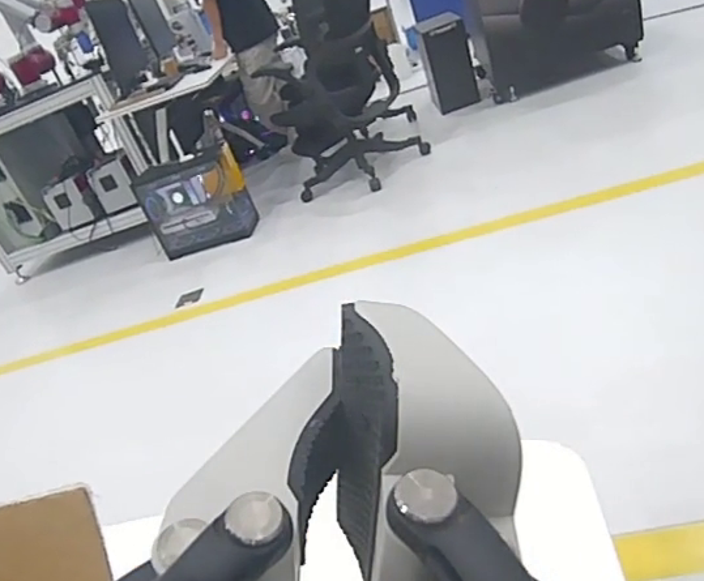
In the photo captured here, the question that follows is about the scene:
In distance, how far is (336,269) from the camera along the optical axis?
2.459m

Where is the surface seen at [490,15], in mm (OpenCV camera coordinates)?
(680, -1383, 3276)

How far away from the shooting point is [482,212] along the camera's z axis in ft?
8.081

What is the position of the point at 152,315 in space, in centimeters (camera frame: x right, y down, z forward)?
(-86.8, 11.1, 267.0)

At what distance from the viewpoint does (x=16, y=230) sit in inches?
144.29

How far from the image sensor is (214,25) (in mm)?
3228

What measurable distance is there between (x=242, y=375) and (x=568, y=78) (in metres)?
2.530

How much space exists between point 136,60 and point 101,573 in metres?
3.405

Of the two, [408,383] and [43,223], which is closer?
[408,383]

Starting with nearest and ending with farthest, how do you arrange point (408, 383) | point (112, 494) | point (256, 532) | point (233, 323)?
point (256, 532), point (408, 383), point (112, 494), point (233, 323)

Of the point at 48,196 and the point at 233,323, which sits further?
the point at 48,196

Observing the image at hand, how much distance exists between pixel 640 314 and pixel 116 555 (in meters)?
1.441

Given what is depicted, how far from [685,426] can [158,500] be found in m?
1.302

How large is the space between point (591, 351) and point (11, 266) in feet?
10.893

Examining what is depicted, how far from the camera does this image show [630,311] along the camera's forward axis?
1.663 m

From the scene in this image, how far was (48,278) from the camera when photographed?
358.9cm

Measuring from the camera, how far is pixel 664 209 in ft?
6.698

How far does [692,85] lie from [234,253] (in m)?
2.208

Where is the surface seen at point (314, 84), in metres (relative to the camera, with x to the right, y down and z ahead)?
(-0.189, -0.915, 2.903)

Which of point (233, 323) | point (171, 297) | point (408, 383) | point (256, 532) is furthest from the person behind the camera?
point (171, 297)

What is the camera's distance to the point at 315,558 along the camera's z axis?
21.02 inches

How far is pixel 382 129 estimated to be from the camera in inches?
142.73

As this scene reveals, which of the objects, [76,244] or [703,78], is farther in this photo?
[76,244]
